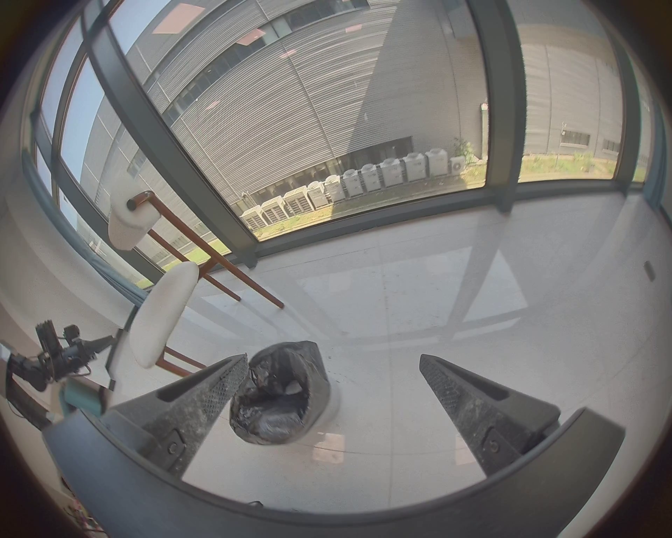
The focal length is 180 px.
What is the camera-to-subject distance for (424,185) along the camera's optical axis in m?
0.785

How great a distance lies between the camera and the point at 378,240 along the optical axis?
858 millimetres

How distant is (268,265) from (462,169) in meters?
1.172

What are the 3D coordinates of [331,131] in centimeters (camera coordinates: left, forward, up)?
(1.0, 64.5, 57.6)

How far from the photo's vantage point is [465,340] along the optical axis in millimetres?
469

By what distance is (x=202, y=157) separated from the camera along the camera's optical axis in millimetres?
710

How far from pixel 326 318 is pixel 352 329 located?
0.397ft

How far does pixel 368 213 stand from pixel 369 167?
9.30 inches

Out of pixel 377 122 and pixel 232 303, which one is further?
pixel 232 303

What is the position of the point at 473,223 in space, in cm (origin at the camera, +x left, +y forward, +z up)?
(-64.9, 69.9, 21.5)

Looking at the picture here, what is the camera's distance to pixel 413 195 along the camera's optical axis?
0.838 metres

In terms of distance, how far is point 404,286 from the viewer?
0.663m

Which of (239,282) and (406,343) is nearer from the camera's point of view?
(406,343)

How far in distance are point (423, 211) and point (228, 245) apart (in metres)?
1.071

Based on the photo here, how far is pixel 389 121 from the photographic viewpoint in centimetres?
59.1

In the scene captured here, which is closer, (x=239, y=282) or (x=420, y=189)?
(x=420, y=189)

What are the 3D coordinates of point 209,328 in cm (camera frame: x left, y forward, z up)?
(74.6, 93.6, -35.1)

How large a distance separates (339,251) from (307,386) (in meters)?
0.663

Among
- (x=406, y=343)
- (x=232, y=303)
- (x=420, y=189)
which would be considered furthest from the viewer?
(x=232, y=303)

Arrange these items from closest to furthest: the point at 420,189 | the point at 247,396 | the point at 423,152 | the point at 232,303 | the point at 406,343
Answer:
1. the point at 247,396
2. the point at 406,343
3. the point at 423,152
4. the point at 420,189
5. the point at 232,303

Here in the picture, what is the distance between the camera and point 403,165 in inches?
28.72

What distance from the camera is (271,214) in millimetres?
987

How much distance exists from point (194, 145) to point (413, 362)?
1.316m
